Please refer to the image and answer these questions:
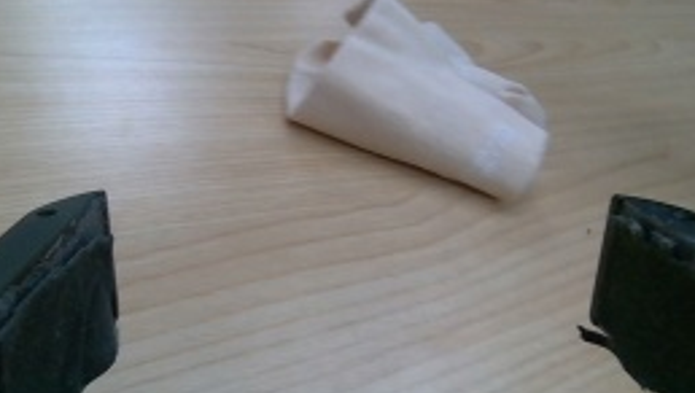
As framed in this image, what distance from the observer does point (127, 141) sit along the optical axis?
176mm

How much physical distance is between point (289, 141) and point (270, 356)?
0.088 m

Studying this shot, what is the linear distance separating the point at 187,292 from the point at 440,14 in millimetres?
249

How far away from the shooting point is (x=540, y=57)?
338mm

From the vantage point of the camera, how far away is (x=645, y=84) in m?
0.360

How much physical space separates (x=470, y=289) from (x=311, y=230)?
0.051 metres

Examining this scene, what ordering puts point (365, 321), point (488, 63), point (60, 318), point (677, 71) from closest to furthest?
point (60, 318), point (365, 321), point (488, 63), point (677, 71)

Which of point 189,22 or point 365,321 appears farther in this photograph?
point 189,22

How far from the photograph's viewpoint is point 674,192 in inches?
10.67

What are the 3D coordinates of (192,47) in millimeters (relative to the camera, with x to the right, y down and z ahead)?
(-62, -59, 228)

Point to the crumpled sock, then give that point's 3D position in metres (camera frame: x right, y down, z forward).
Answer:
[413,95], at (0.022, -0.034, 0.203)

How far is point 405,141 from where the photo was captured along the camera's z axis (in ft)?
0.663

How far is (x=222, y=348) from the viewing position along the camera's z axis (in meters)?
0.135

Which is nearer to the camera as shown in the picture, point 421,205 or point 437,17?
point 421,205

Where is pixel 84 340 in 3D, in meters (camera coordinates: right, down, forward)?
(-0.038, 0.021, 0.080)

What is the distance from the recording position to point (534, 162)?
0.209 meters

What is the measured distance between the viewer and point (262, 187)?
18.2 cm

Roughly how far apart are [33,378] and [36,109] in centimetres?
13.2
